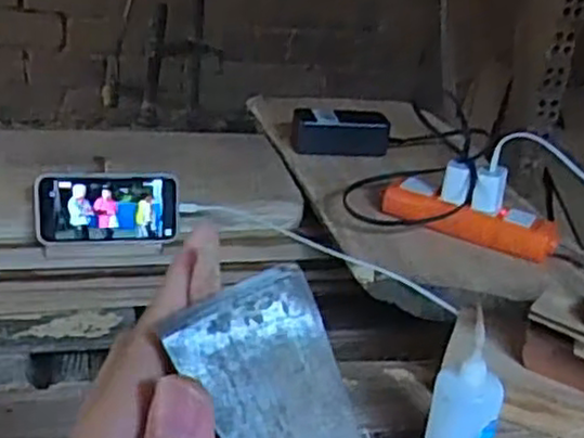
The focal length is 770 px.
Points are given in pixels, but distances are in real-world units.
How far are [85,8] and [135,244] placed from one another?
120.0 centimetres

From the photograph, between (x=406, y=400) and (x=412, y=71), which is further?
(x=412, y=71)

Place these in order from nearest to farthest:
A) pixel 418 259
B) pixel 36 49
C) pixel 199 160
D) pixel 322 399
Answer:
pixel 322 399 → pixel 418 259 → pixel 199 160 → pixel 36 49

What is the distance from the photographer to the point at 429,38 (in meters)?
2.051

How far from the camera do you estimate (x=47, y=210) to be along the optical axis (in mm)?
841

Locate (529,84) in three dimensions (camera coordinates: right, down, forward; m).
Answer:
(0.629, -0.357, 2.064)

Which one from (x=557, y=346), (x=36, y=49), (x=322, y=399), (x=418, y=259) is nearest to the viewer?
(x=322, y=399)

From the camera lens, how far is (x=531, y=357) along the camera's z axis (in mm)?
643

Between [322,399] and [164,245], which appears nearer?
[322,399]

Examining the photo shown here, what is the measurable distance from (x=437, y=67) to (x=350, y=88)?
236 mm

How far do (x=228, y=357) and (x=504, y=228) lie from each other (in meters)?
0.697

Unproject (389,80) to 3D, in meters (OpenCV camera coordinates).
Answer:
(0.264, -0.373, 2.104)

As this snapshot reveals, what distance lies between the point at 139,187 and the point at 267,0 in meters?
1.261

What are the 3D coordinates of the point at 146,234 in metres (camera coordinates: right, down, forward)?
(-0.164, 0.018, 0.870)

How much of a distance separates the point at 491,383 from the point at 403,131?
60.0 centimetres

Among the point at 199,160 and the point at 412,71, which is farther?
the point at 412,71

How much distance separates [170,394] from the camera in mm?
184

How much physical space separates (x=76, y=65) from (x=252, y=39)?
45.4cm

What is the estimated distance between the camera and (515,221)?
0.866 meters

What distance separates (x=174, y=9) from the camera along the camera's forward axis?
6.207ft

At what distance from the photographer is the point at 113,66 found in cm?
192.9

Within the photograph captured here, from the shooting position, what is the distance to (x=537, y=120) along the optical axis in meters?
2.053

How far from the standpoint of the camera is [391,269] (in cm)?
81.2
